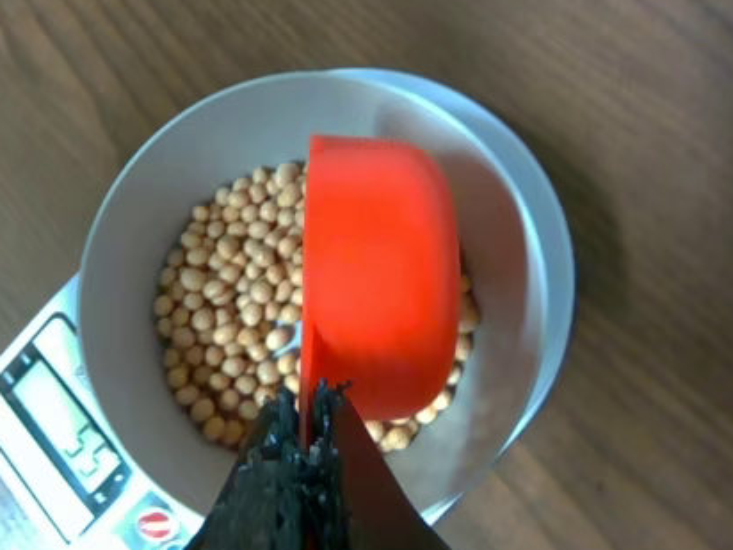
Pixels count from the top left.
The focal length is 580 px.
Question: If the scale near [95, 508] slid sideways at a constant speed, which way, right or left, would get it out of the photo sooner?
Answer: left

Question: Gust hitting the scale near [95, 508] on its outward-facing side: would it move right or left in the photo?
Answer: right

